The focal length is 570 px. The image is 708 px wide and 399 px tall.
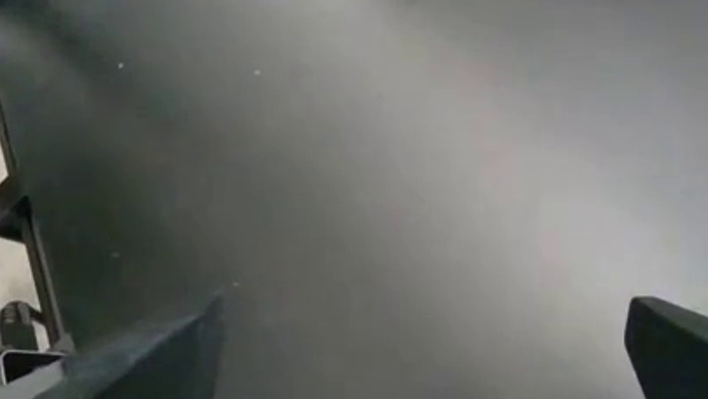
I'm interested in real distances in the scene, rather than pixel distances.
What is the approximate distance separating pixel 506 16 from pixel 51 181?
12.05 inches

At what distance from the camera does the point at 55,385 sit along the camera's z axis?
2.65 inches

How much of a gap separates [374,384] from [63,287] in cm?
20.9

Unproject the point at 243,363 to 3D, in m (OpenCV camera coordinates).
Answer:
(-0.055, 0.081, 0.281)

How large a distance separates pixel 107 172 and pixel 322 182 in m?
0.155

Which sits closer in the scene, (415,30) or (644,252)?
(644,252)

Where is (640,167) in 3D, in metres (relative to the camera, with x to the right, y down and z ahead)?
(0.125, -0.014, 0.242)

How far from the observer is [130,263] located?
13.07 inches

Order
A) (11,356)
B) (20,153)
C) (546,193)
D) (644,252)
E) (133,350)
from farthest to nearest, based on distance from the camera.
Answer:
(20,153), (11,356), (546,193), (644,252), (133,350)

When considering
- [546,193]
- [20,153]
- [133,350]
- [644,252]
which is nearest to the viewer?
[133,350]

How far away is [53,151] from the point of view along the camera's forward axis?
393mm

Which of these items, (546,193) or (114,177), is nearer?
(546,193)

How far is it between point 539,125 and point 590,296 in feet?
0.277

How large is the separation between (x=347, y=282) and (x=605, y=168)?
5.14 inches

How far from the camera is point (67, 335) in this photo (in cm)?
33.1

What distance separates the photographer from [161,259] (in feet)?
1.064

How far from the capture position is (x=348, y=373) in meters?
0.259

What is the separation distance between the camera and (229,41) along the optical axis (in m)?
0.367

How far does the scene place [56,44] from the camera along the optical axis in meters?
0.435

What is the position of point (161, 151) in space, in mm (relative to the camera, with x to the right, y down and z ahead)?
(-118, -30, 354)

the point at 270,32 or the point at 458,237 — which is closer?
the point at 458,237

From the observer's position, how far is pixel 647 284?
0.735 feet

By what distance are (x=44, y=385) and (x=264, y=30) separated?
1.045ft
